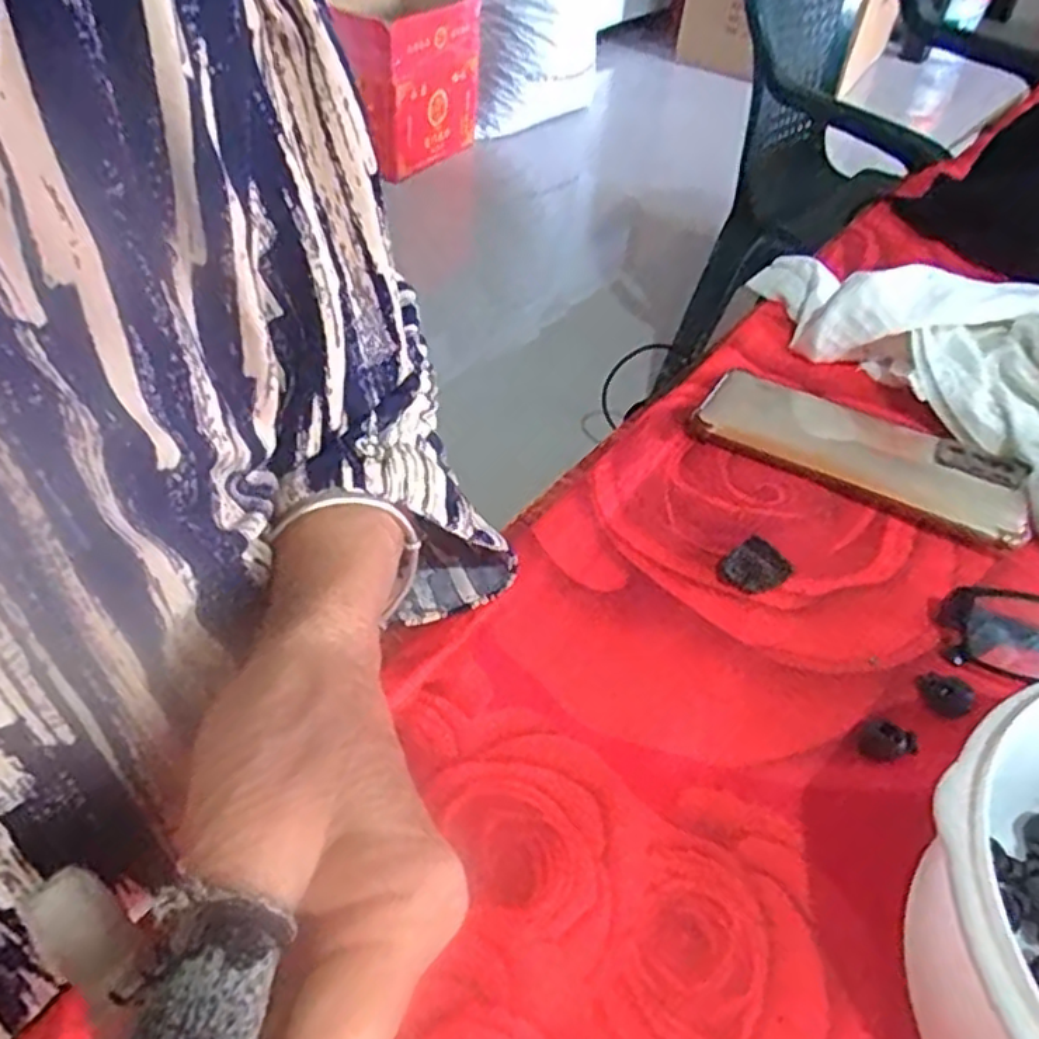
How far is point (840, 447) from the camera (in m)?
0.423
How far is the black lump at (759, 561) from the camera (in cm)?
36.6
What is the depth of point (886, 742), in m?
0.304
